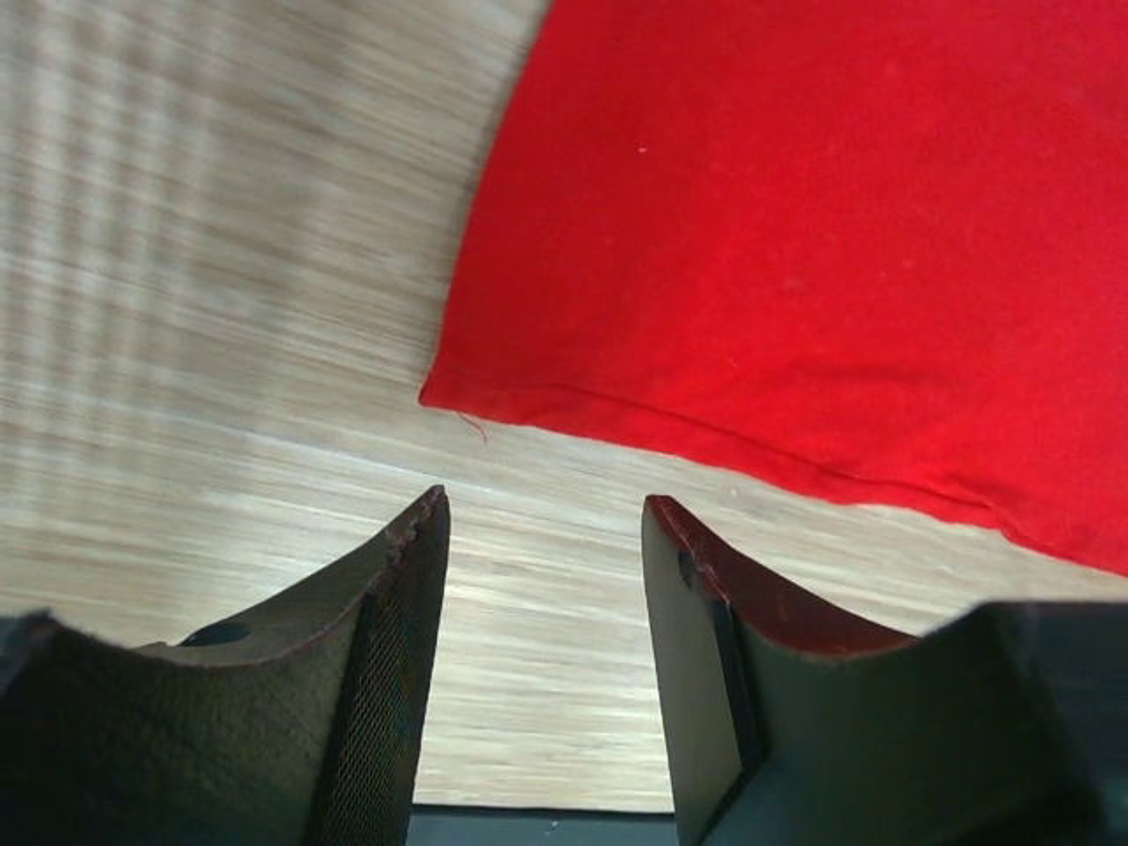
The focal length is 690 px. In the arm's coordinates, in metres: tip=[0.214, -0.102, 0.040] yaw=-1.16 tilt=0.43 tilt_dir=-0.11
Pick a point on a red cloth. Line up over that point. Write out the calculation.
Red cloth: pixel (801, 245)
Going straight down, the gripper lands at: (523, 441)
Error right in the picture ≈ 0.067 m
Error up in the picture ≈ 0.047 m
Picture right, in the arm's axes = (cos(yaw), sin(yaw)) = (cos(-1.16), sin(-1.16)) = (0.399, -0.917)
Picture up, in the arm's axes = (-sin(yaw), cos(yaw)) = (0.917, 0.399)
Move = error right × picture right + error up × picture up = 0.067 × (0.399, -0.917) + 0.047 × (0.917, 0.399) = (0.070, -0.043) m
New position = tip + move = (0.214, -0.102) + (0.070, -0.043) = (0.284, -0.145) m
Length of the move = √(0.070² + (-0.043)²) = 0.082 m
Lined up to begin with (within 0.02 m)? 0.082 ≥ 0.02, so no
